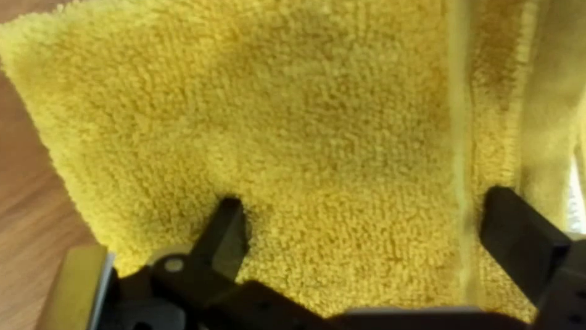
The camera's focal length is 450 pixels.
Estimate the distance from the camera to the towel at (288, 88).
approximately 13.4cm
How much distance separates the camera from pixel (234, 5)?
approximately 12.2cm
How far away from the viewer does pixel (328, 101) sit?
approximately 13.6cm
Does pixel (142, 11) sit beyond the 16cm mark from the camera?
nope
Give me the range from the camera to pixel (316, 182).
approximately 14.7cm
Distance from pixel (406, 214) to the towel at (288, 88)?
approximately 5.8cm
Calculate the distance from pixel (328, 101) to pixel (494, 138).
approximately 5.5cm
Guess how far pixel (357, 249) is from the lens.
approximately 15.6cm
